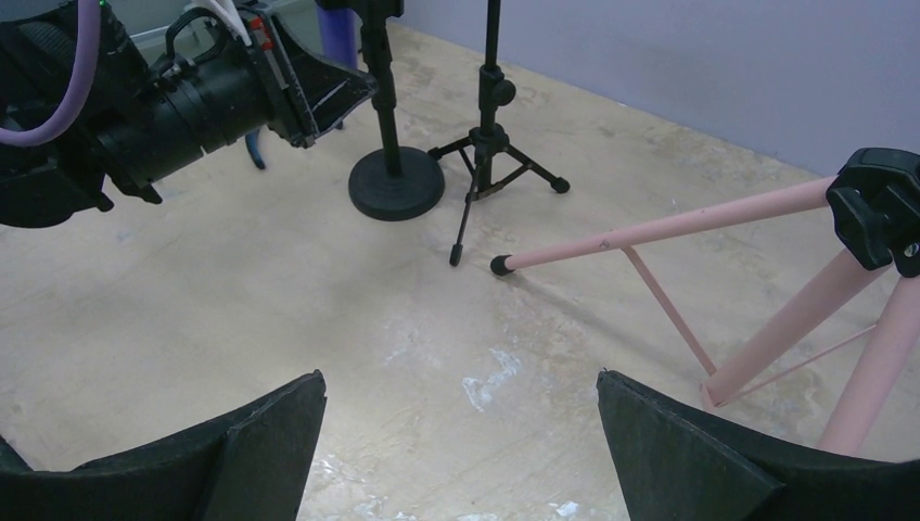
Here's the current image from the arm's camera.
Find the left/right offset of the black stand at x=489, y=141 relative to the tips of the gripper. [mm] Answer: 27 mm to the right.
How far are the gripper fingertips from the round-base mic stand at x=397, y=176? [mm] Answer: 411 mm.
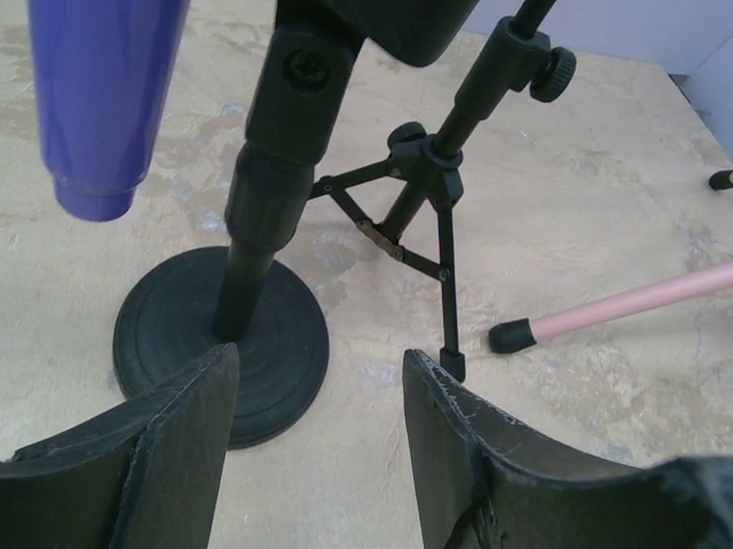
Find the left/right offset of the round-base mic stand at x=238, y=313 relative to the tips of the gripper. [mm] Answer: 40 mm to the left.
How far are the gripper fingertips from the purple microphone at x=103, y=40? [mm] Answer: 97 mm.
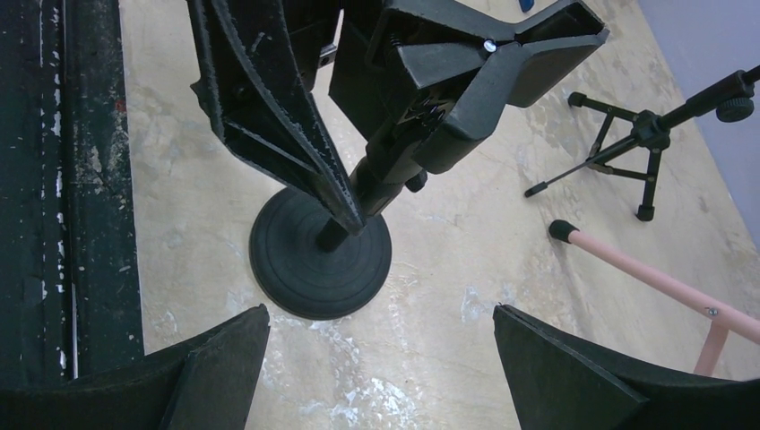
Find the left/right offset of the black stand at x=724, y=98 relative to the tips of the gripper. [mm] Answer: 271 mm to the right.
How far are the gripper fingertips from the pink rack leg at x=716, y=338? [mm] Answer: 259 mm.
